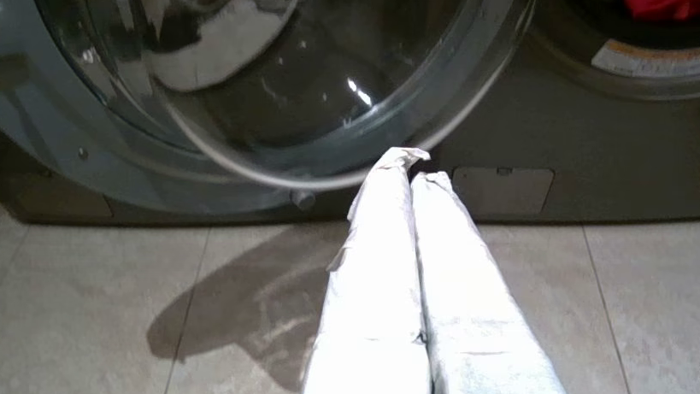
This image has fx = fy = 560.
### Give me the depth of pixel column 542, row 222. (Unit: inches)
40.2 inches

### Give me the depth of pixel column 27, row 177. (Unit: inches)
36.8 inches

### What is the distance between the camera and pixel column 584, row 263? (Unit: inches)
37.7 inches

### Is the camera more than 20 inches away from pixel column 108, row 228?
yes

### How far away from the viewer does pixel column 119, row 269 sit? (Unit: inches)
38.7 inches

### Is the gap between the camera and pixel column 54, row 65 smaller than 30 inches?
yes

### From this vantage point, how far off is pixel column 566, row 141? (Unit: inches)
33.7 inches

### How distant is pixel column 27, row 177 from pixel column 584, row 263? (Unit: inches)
37.3 inches

